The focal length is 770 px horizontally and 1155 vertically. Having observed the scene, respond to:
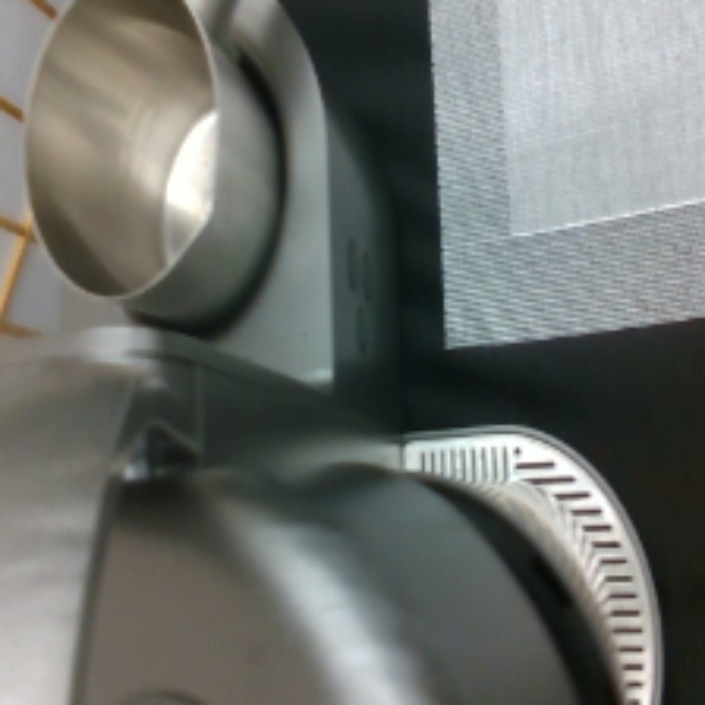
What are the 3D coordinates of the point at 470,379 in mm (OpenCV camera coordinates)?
(62, 10, 446)

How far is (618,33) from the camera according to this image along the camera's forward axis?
1.451ft

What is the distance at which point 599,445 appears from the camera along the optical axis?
0.423 meters

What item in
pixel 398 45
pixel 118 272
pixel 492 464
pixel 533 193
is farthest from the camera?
pixel 398 45

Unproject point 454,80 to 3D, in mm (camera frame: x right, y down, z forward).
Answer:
(55, -110, 469)

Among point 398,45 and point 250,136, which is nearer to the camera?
point 250,136

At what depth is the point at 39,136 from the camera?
33.4 cm

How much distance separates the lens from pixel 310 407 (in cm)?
30.2

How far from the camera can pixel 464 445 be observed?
0.424 m

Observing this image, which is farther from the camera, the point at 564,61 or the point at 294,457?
the point at 564,61

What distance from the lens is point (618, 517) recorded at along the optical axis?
0.396 metres

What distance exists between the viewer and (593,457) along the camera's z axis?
42.3 cm

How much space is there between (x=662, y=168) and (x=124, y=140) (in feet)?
0.933

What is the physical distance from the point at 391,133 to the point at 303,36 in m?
0.076

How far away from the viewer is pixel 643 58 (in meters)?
0.437

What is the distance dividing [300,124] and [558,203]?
6.75 inches

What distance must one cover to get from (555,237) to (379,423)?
0.131 meters
